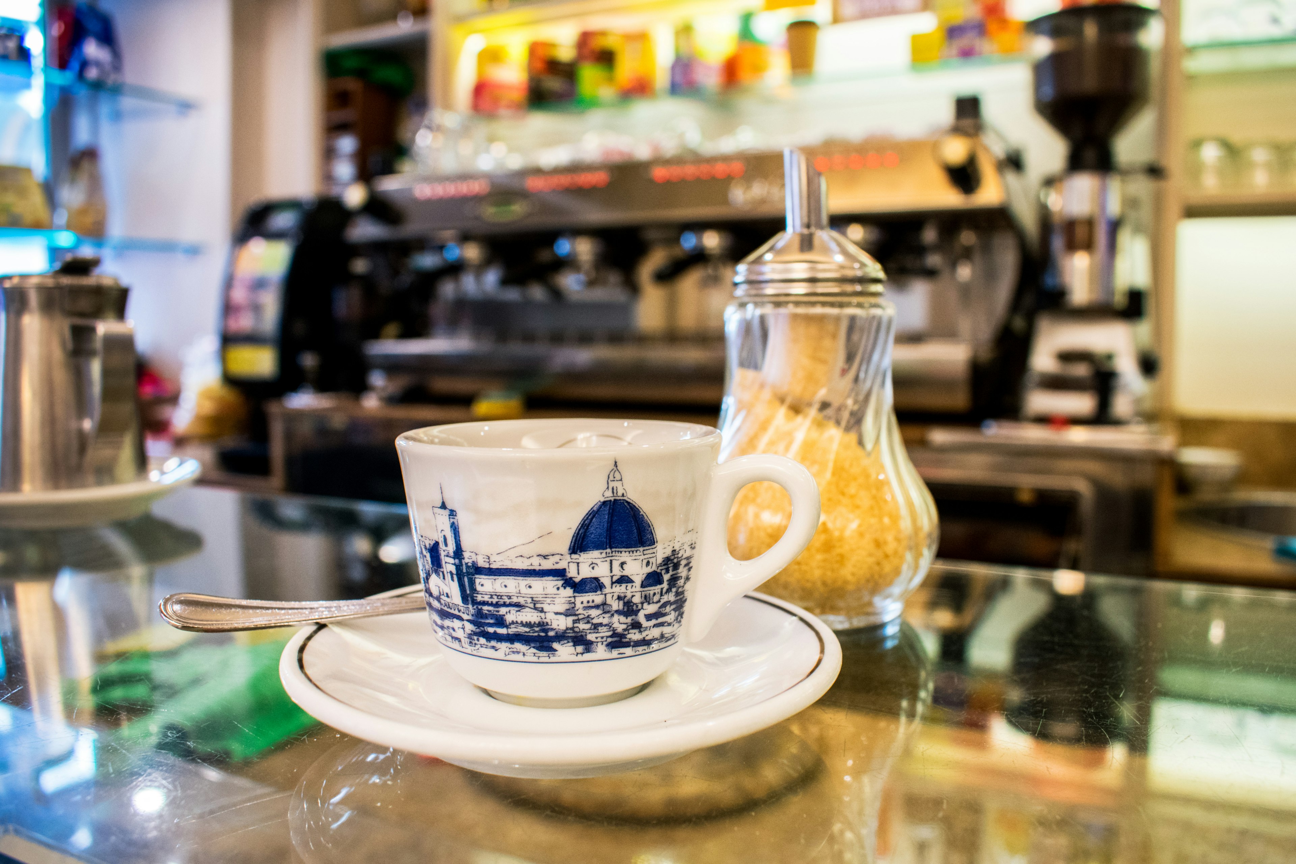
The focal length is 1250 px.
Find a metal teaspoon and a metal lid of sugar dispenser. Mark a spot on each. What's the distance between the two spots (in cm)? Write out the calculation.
Metal teaspoon: pixel (272, 610), depth ≈ 35.6 cm
Metal lid of sugar dispenser: pixel (806, 246), depth ≈ 41.9 cm
Gap in the image plane ≈ 19.6 cm
Depth gap = 41.9 − 35.6 = 6.3 cm
Distance = √(gap in the image plane² + depth gap²) = √(19.6² + 6.3²) = 20.6 cm
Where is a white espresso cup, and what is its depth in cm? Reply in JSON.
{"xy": [583, 548], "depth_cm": 32.0}
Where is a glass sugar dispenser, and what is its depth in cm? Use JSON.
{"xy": [822, 417], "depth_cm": 42.9}
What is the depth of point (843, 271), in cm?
41.5
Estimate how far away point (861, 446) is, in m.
0.43
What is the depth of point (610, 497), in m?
0.32
